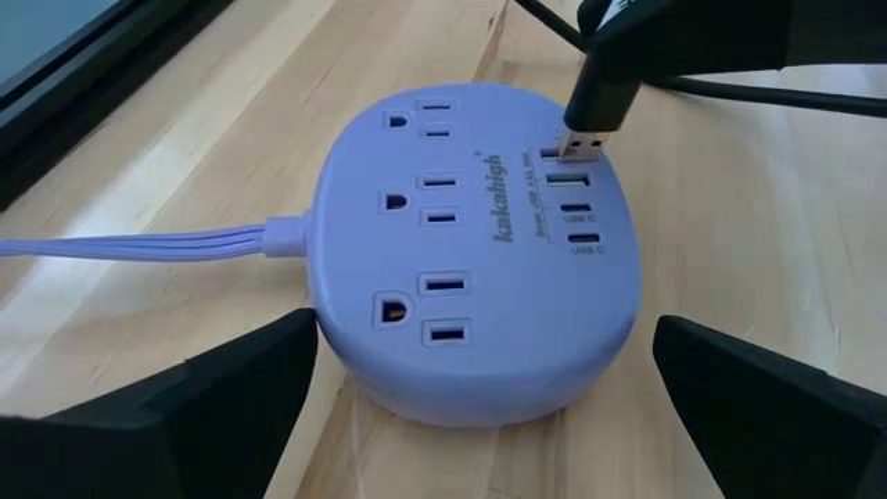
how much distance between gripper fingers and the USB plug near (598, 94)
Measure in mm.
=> About 62 millimeters.
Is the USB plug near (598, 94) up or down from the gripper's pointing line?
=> Up.
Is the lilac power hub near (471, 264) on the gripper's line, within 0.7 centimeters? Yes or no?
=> No.
